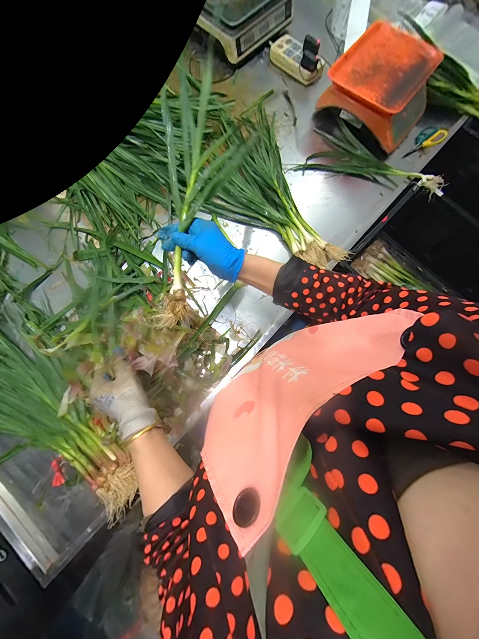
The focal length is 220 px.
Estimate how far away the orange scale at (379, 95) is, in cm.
68.3
